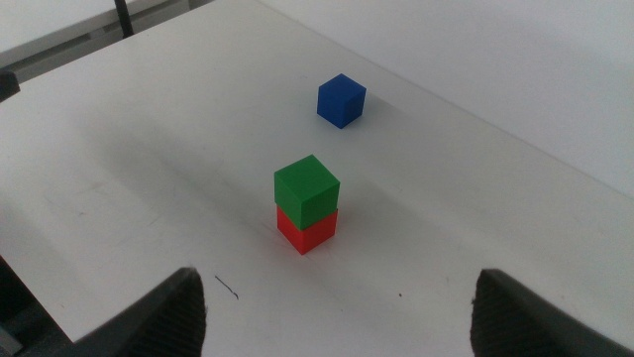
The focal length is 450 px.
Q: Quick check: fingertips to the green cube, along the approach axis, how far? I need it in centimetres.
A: about 33 cm
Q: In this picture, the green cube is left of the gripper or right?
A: left
